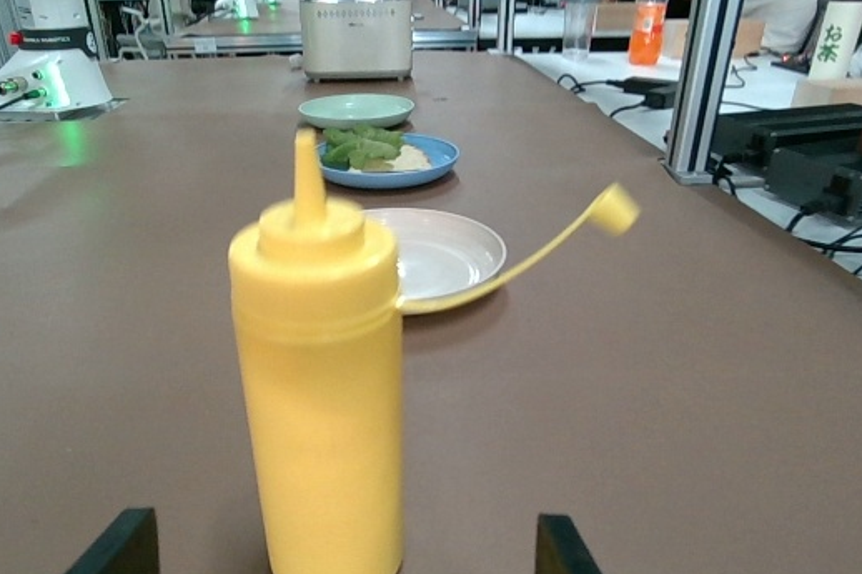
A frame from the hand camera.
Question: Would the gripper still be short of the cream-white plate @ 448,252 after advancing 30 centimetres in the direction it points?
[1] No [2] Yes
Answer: [2]

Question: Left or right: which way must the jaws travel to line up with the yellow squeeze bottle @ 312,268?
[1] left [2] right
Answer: [1]

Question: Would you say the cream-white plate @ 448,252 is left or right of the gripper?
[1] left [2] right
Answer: [2]

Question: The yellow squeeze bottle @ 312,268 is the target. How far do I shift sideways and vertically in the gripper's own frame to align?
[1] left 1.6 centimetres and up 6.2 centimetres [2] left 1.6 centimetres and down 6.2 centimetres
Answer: [1]

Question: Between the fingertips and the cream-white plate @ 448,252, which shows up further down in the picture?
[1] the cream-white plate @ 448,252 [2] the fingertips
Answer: [2]

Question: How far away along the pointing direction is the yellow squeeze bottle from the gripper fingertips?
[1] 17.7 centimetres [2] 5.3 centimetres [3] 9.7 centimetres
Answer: [2]

